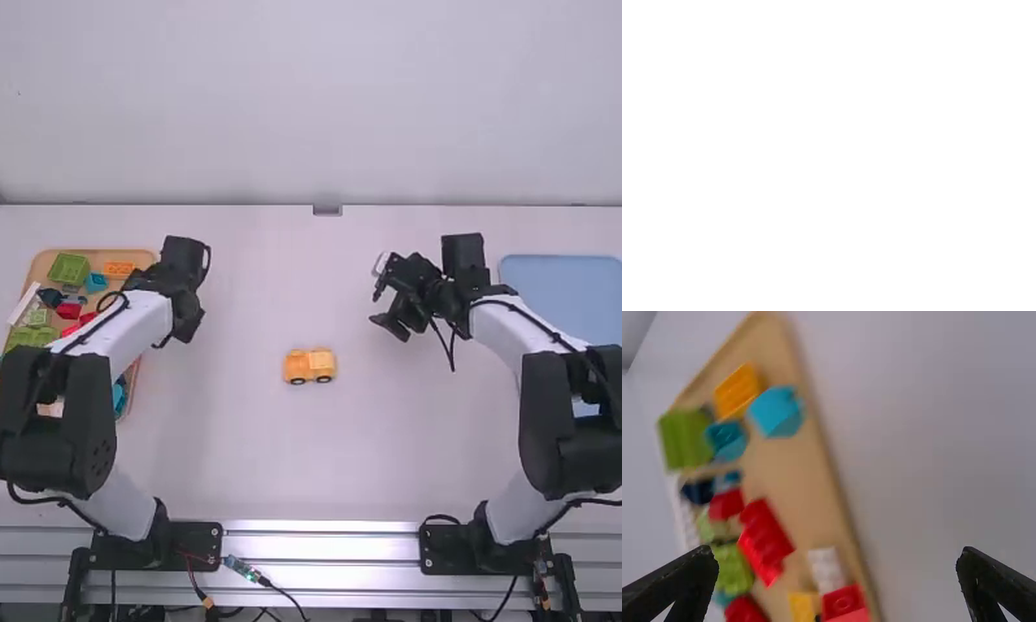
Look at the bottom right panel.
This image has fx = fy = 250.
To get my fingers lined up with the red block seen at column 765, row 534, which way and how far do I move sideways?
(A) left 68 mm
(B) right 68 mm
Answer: A
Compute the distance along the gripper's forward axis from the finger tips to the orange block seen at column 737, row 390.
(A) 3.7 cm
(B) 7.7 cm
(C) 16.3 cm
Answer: C
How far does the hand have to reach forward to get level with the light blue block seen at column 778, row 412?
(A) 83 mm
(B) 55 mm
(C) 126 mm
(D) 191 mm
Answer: C
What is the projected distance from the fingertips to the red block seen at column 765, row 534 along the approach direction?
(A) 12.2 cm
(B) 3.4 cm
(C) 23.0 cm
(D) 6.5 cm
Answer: A
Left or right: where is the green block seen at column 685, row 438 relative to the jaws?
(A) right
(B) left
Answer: B
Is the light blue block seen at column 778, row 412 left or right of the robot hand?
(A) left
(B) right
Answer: A
